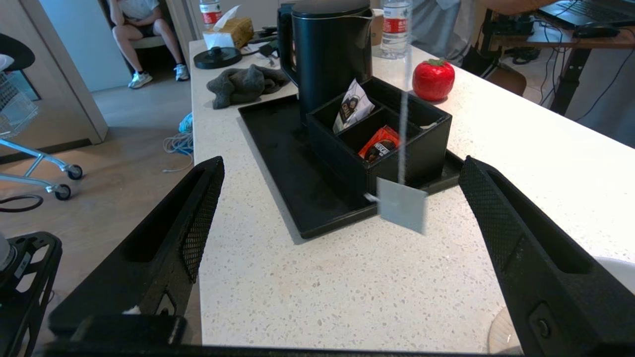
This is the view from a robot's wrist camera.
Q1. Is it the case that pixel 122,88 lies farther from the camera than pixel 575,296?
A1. yep

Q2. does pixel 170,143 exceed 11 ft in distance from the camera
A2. nope

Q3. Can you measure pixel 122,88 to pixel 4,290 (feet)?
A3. 11.1

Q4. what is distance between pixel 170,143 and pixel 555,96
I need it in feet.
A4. 7.2

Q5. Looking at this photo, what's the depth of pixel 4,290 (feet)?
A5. 1.3

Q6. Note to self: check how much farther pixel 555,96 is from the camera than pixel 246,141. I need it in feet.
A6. 2.3

